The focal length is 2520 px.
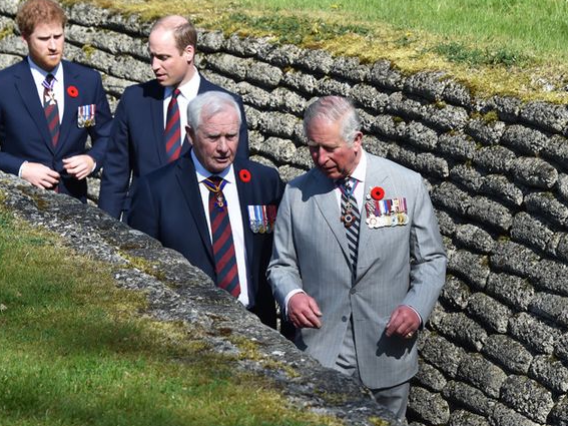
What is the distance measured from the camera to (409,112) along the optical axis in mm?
17021

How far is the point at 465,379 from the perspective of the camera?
15857 mm

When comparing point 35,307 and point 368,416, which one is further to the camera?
point 35,307

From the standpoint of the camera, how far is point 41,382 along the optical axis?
10.0 meters

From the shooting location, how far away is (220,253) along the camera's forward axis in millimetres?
13608

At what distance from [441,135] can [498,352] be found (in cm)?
180

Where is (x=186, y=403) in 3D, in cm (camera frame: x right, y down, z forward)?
(-38, 74, 978)

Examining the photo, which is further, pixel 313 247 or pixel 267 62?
pixel 267 62

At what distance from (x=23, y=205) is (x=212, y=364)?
15.6 ft

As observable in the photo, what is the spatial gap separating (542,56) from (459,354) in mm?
2545

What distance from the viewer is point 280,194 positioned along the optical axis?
1392 centimetres

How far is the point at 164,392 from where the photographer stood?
9.97 m

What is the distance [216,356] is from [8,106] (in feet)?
20.4

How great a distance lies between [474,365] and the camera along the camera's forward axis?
15717 millimetres

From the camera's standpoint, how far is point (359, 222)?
520 inches

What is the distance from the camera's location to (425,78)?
16866 millimetres

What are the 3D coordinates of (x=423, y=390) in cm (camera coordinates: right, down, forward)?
(91, 116, 1647)

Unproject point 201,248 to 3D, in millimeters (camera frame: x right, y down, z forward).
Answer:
(-448, 191, 13716)

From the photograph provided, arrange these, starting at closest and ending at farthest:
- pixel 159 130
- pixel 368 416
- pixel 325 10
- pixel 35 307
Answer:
pixel 368 416 → pixel 35 307 → pixel 159 130 → pixel 325 10

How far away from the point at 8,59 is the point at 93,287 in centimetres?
1303

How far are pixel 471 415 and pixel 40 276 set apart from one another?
4.05 m

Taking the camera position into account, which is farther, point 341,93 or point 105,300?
point 341,93

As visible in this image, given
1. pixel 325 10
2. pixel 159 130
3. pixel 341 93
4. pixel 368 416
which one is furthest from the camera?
pixel 325 10
